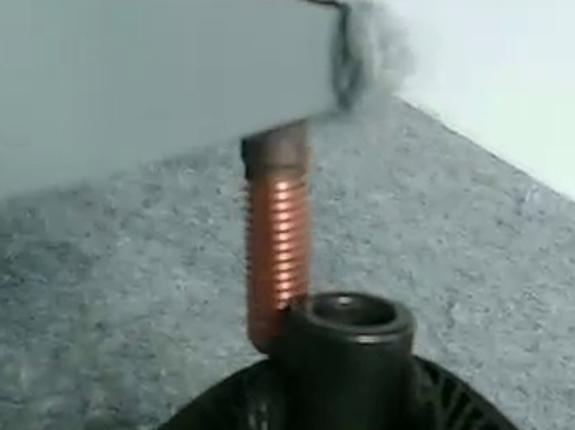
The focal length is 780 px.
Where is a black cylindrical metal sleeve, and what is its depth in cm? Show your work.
Pixel: (346, 354)
Opposite edges: (283, 421), (399, 425)
Apparent size = sqrt((399 - 283)^2 + (425 - 421)^2) = 116 px
Actual size ≈ 1.7 cm
Depth = focal length * actual size / apparent size = 780 * 1.7 / 116 = 11.4 cm
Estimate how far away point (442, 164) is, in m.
0.438
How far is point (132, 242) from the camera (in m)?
0.299
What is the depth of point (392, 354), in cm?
11.3
